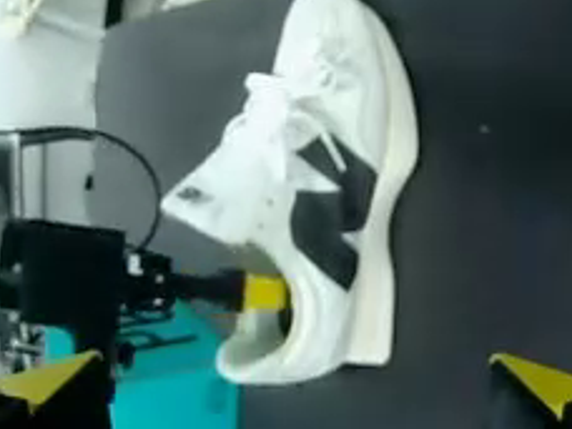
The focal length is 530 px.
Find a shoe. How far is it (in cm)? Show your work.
Position in the image: (304, 176)
Opposite edges: (193, 172), (397, 200)
Apparent span = √((397 − 193)² + (200 − 172)²) = 206 px
Actual span ≈ 14.1 cm
Depth = focal length × actual span ÷ apparent span = 530 × 14.1 ÷ 206 = 36.3 cm
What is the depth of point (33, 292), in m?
0.277
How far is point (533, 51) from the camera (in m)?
0.288
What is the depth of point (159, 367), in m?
0.520
